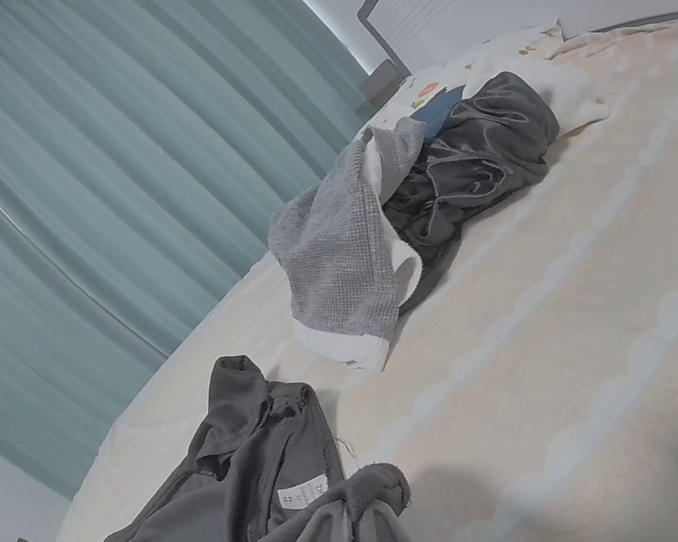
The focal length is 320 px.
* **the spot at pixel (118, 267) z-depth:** 54.8 in.
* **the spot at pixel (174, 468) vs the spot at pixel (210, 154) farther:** The spot at pixel (210, 154).
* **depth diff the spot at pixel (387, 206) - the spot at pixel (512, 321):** 5.4 in.
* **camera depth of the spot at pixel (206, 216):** 57.1 in.
